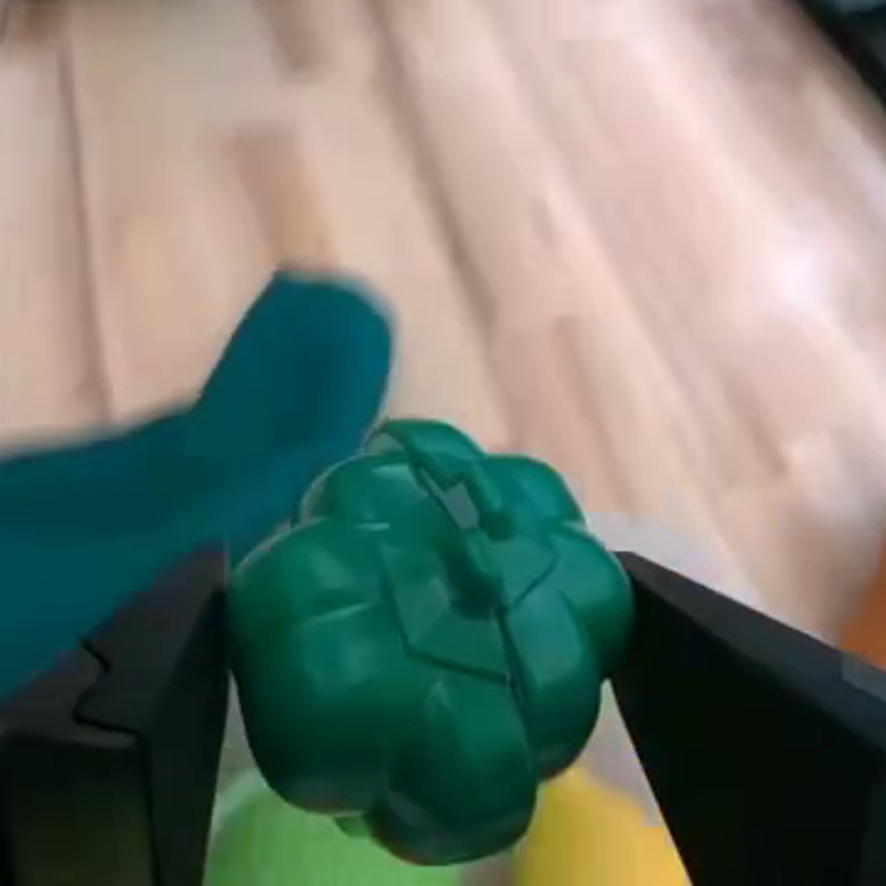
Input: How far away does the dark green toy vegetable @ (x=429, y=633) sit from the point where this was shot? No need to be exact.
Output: roughly 8 cm
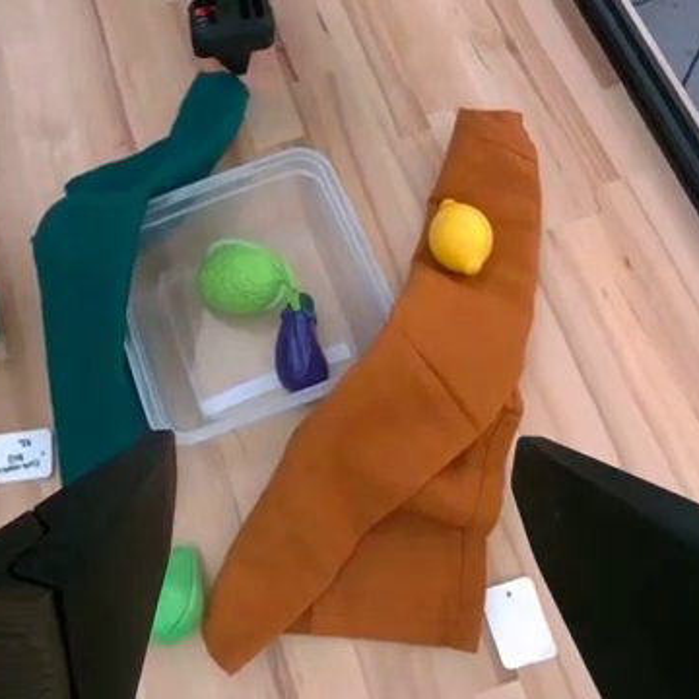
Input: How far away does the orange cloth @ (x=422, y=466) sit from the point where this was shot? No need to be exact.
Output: roughly 39 cm
